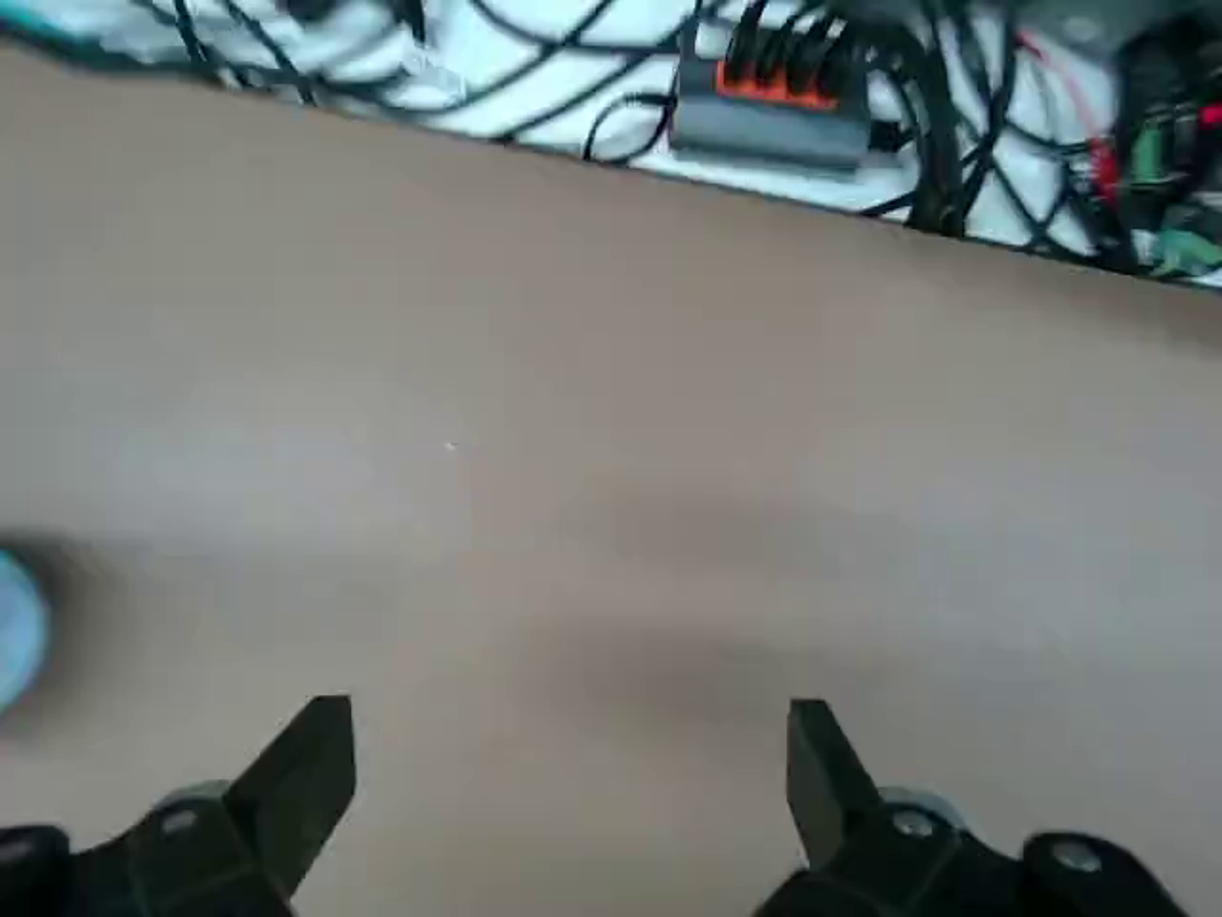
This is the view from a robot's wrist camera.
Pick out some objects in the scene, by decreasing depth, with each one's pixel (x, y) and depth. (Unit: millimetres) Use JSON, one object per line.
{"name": "gray terminal block", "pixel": [711, 123], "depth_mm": 355}
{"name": "light blue round object", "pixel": [23, 612], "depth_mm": 311}

